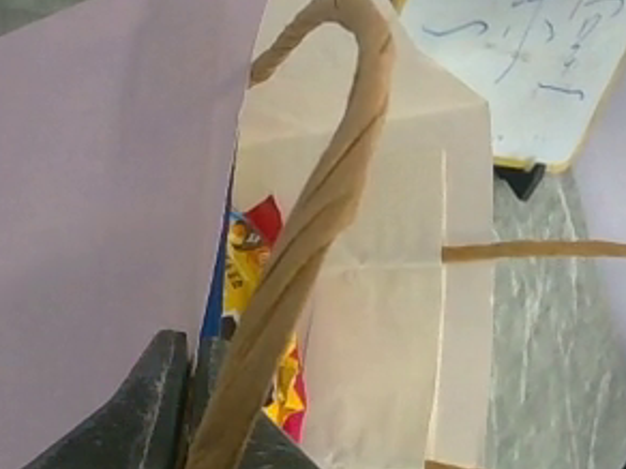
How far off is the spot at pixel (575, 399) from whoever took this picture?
Around 724 millimeters
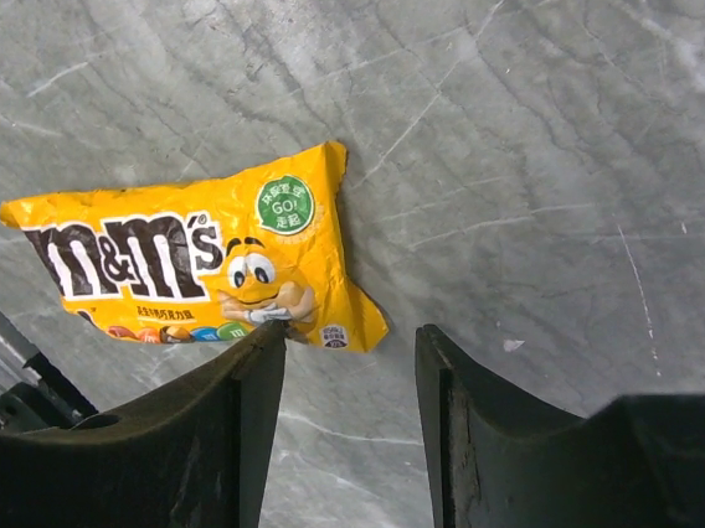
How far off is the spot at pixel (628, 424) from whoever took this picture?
Around 36 millimeters
